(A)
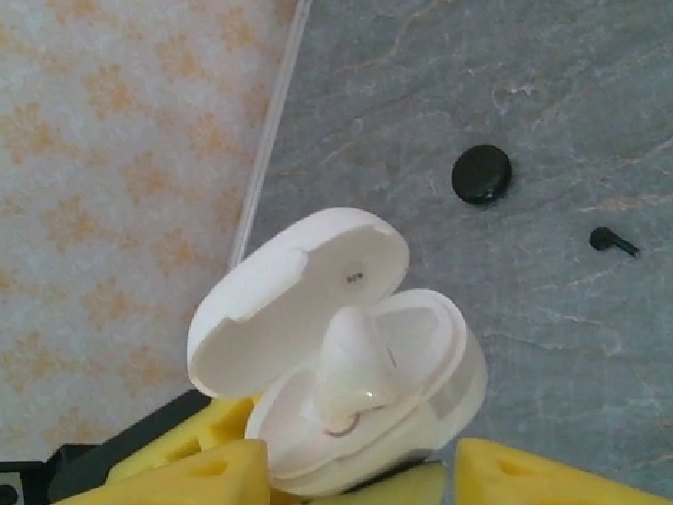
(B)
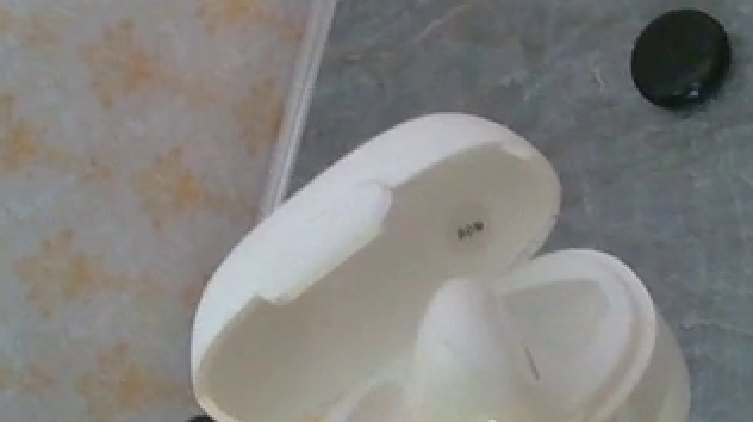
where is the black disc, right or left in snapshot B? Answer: Right.
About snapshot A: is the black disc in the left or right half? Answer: Right.
